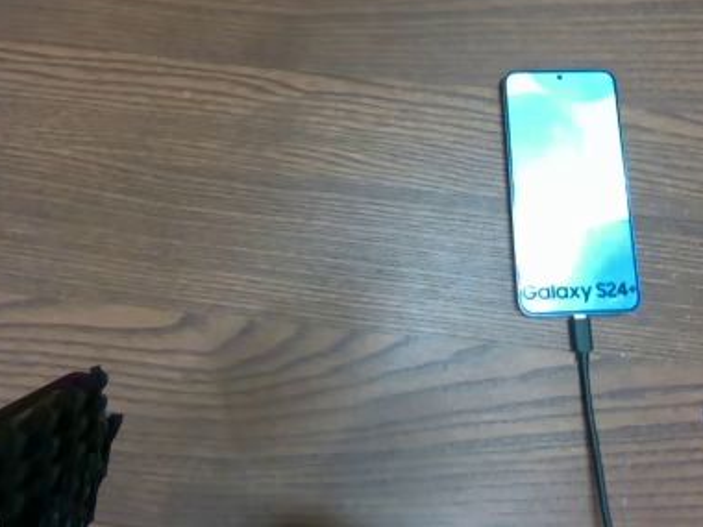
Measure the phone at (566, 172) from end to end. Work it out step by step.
Actual span ≈ 15.6 cm
Opposite edges: (557, 72), (580, 313)
Apparent span = sqrt((580 - 557)^2 + (313 - 72)^2) = 242 px
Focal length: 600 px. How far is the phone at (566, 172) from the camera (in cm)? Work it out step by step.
Depth = focal length * actual span / apparent span = 600 * 15.6 / 242 = 38.7 cm
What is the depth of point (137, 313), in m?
0.361
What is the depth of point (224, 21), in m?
0.404
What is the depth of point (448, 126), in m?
0.394
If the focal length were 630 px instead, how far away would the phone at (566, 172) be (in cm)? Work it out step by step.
Depth = focal length * actual span / apparent span = 630 * 15.6 / 242 = 40.6 cm
